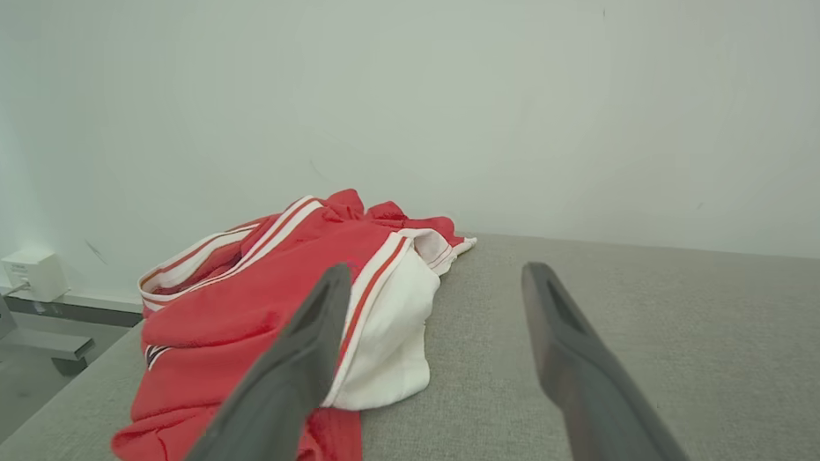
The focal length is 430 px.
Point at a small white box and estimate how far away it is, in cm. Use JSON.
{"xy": [34, 275], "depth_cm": 78.1}
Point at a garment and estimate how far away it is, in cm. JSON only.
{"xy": [247, 326], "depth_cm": 23.2}
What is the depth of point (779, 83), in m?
0.54
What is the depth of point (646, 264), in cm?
42.9
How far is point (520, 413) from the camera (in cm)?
25.4
